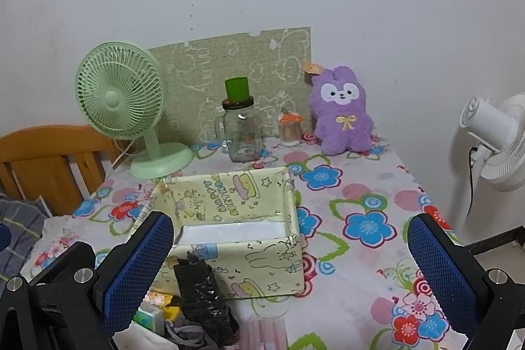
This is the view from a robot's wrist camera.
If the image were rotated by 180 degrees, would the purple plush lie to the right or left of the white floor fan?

right

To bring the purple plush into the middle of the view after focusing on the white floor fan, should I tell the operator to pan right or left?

left

